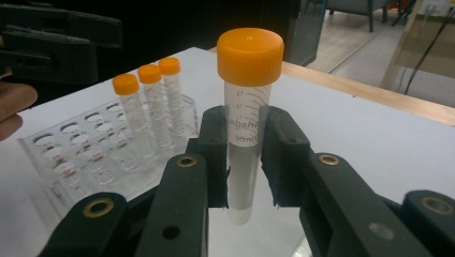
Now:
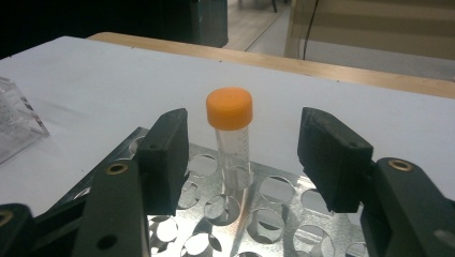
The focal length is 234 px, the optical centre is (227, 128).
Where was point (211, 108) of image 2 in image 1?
moved
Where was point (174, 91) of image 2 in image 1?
[310, 124]
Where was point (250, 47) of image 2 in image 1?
[336, 69]
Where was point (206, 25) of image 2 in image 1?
[299, 41]
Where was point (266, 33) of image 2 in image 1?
[358, 54]
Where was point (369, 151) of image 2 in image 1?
on the gripper
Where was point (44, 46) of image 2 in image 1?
[178, 55]
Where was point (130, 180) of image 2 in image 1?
on the gripper
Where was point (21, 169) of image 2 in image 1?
hidden
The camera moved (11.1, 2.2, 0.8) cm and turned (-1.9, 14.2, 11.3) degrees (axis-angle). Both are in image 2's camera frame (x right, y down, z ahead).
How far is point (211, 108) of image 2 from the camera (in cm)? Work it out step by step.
Same point in image 1: it moved, so can't triangulate
Estimated depth ≈ 10.2 cm
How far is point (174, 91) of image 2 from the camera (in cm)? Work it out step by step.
Same point in image 1: (310, 124)
Lens distortion: small
With the camera's turn undone = (310, 124) rotated by (1.9, -14.2, -11.3) degrees = (246, 107)
Shift in x = 246 - 174 = 72 px
Pixels from centre = 246 - 227 = 19 px
Depth = (focal length * move right - pixels from centre * move ahead) / shift = (234 * 11.1 - 19 * 0.8) / 72 = (2597.4 - 15.2) / 72 = 2582.2 / 72 = 35.9 cm
